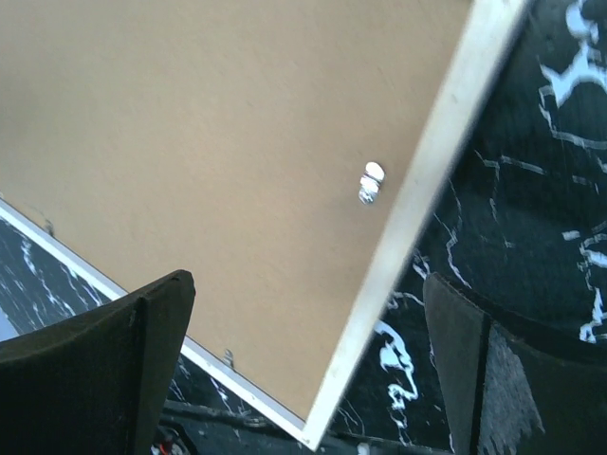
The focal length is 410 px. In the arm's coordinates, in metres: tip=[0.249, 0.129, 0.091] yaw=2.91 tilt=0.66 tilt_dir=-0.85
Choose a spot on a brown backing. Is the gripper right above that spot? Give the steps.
Brown backing: pixel (192, 118)
Where the gripper would land: (391, 203)
Gap right in the picture ~ -0.131 m
Gap up in the picture ~ 0.028 m
Picture right, in the arm's axes = (cos(yaw), sin(yaw)) = (cos(2.91), sin(2.91)) = (-0.973, 0.230)
Picture up, in the arm's axes = (-sin(yaw), cos(yaw)) = (-0.230, -0.973)
Move = gap right * picture right + gap up * picture up = -0.131 * (-0.973, 0.230) + 0.028 * (-0.230, -0.973) = (0.121, -0.057) m
Goal = tip + move = (0.249, 0.129) + (0.121, -0.057) = (0.370, 0.072) m
Length of the move = sqrt(0.121**2 + (-0.057)**2) = 0.134 m
Lined up (within 0.02 m)? 0.134 >= 0.02, so no
